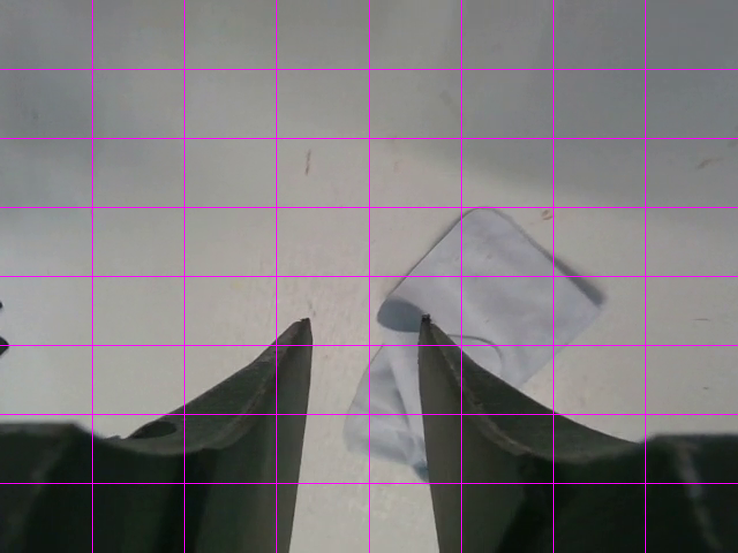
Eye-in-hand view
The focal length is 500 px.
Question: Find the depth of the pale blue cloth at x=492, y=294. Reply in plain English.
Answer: The distance from the camera to the pale blue cloth at x=492, y=294 is 0.217 m.

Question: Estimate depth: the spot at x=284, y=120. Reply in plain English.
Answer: The camera sees the spot at x=284, y=120 at a depth of 0.220 m.

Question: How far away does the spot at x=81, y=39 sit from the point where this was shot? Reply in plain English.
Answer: Looking through the camera, the spot at x=81, y=39 is about 0.235 m away.

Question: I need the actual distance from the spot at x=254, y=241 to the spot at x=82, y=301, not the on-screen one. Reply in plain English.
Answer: Measured in 3D, the distance from the spot at x=254, y=241 to the spot at x=82, y=301 is 0.120 m.

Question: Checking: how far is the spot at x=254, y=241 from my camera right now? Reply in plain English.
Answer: In this image, the depth of the spot at x=254, y=241 is roughly 0.241 m.

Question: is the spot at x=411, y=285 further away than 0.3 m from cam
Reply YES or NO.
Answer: NO

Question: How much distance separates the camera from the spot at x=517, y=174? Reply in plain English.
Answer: From the viewpoint of this photo, the spot at x=517, y=174 is 0.200 m away.

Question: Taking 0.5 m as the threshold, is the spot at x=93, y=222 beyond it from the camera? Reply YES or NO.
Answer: NO

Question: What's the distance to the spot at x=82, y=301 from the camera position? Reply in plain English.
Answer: Relative to the camera, the spot at x=82, y=301 sits at a depth of 0.282 m.

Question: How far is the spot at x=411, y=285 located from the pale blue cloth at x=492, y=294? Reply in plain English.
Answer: The Euclidean distance from the spot at x=411, y=285 to the pale blue cloth at x=492, y=294 measures 0.036 m.

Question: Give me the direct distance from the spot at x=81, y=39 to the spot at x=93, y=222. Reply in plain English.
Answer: As the crow flies, the spot at x=81, y=39 to the spot at x=93, y=222 is 0.090 m.

